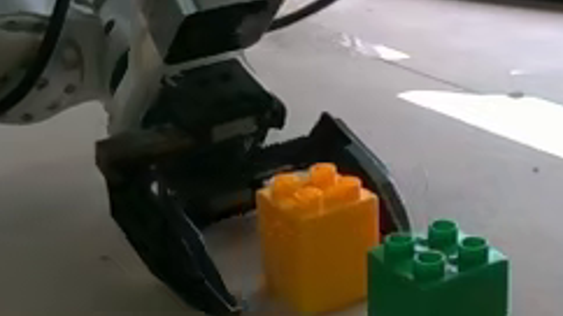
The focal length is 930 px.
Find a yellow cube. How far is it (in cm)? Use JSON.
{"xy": [315, 217], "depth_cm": 30.4}
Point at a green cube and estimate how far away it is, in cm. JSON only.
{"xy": [440, 286], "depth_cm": 26.0}
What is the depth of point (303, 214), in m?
0.30
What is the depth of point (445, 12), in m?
0.74
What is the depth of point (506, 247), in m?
0.35
